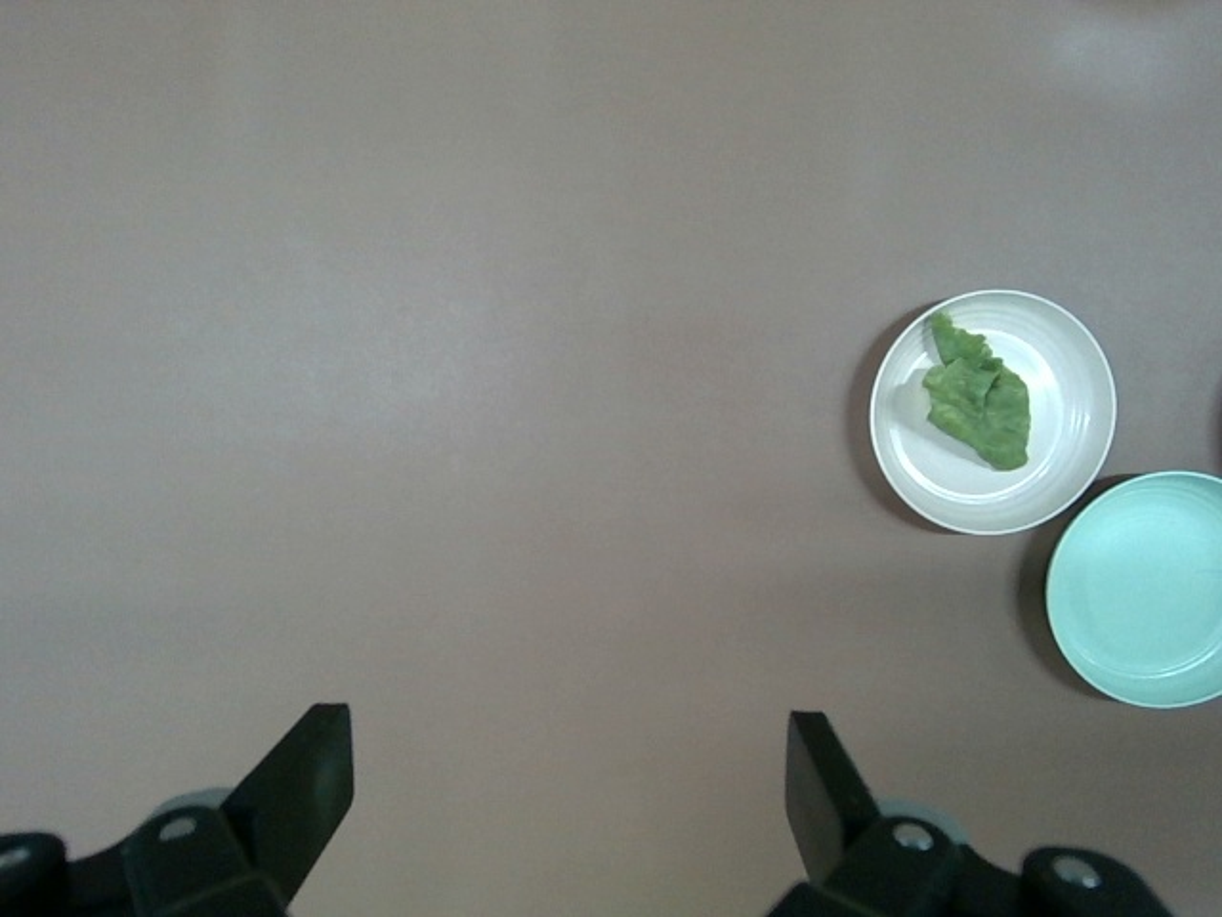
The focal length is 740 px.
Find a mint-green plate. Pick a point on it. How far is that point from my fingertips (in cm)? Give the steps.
Where the fingertips would meet: pixel (570, 746), depth ≈ 16.4 cm
Mint-green plate: pixel (1135, 572), depth ≈ 61.8 cm
Forward = object depth - fingertip depth = 61.8 - 16.4 = 45.4 cm
Right of the fingertips ≈ 44.7 cm
Down from the fingertips ≈ 2.7 cm
Distance = √(forward² + right² + down²) = √(45.4² + 44.7² + 2.7²) = 63.8 cm
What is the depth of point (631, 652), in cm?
63.9
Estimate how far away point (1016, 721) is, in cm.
63.8
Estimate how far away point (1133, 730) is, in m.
0.637
